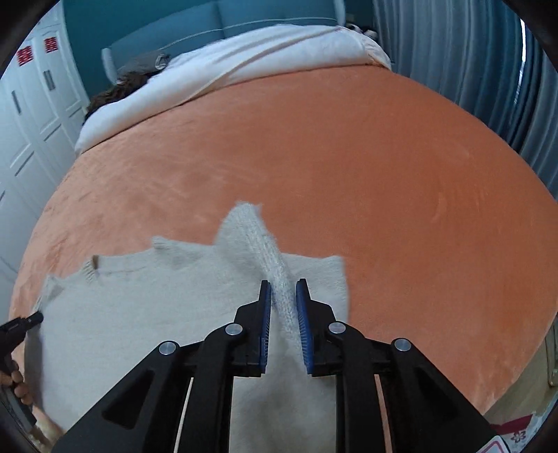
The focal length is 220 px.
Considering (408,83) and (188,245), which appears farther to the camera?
(408,83)

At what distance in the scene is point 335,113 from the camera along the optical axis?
0.44 m

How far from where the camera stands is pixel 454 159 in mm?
313

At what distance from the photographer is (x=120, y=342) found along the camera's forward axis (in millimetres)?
167

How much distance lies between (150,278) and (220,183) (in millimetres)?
178

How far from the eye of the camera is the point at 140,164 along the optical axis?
16.51 inches

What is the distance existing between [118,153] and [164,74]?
1.545 feet

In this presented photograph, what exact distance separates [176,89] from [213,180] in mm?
670

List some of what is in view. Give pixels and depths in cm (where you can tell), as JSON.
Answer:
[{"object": "orange cover", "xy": [383, 174], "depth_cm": 29.6}, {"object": "ribbed collar", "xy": [94, 268]}, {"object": "white duvet", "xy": [244, 62], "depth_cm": 70.3}, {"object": "sweater", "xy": [146, 300], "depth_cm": 19.7}]

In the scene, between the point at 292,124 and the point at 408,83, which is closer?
the point at 292,124

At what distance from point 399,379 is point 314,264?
0.16 m

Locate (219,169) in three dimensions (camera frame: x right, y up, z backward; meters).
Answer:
(-0.104, 0.107, -0.344)

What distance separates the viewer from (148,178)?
14.58 inches

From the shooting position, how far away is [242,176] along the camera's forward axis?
12.77 inches

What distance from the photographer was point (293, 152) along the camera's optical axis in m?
0.35

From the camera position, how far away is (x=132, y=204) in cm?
32.7

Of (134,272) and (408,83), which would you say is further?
(408,83)

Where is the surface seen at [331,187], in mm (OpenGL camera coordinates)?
(69, 62, -287)
